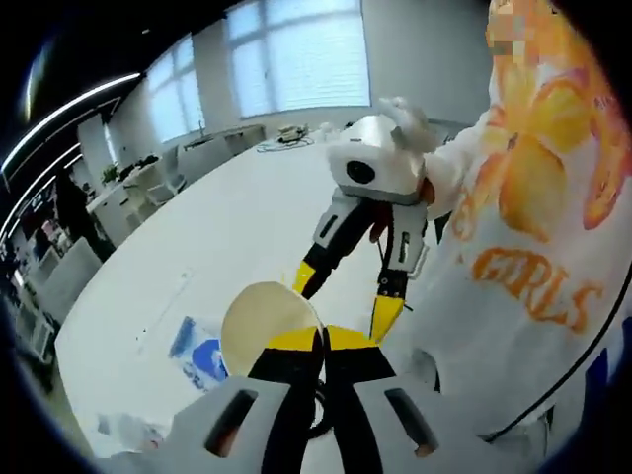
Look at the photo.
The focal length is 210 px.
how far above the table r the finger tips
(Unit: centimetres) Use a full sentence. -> The tool tip's height over the table is 22.0 cm.
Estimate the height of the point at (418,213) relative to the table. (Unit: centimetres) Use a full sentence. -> Measured up from the table, the point at (418,213) is at 24.3 cm.
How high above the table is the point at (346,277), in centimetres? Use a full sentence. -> Relative to the table, the height of the point at (346,277) is 0.0 cm.
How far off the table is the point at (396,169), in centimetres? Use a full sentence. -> The point at (396,169) is 28.4 cm above the table.
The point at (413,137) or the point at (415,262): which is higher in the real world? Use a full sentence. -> The one that's higher is the point at (413,137).
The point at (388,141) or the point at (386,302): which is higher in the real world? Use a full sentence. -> The one that's higher is the point at (388,141).
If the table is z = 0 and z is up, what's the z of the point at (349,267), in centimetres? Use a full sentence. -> The point at (349,267) is 0.0 cm above the table.
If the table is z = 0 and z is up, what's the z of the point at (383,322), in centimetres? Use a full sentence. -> Relative to the table, the height of the point at (383,322) is 18.7 cm.
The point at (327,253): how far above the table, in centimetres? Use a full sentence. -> The point at (327,253) is 20.2 cm above the table.
